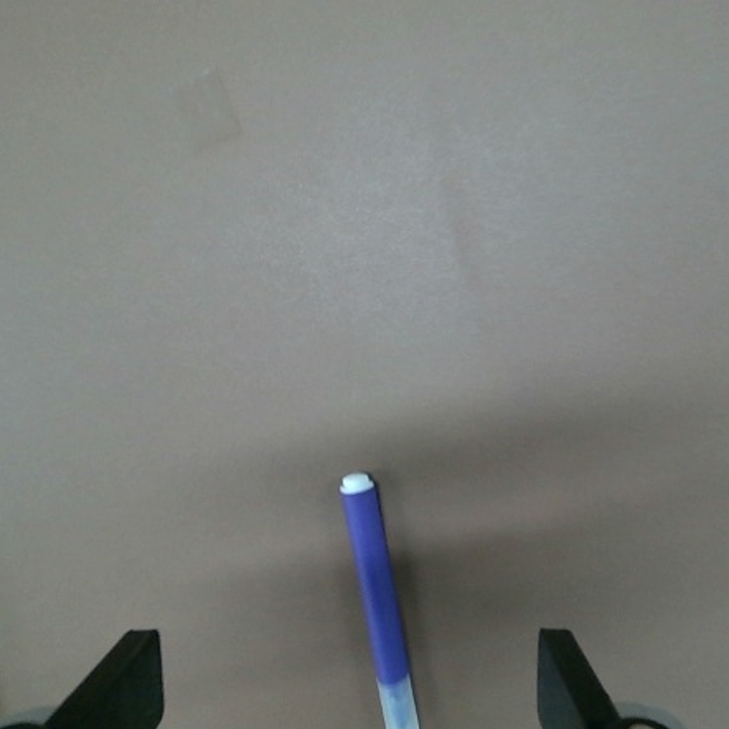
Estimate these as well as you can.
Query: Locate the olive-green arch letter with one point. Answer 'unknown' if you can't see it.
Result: unknown
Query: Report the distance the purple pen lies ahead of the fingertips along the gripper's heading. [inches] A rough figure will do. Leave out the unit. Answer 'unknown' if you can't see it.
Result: 5
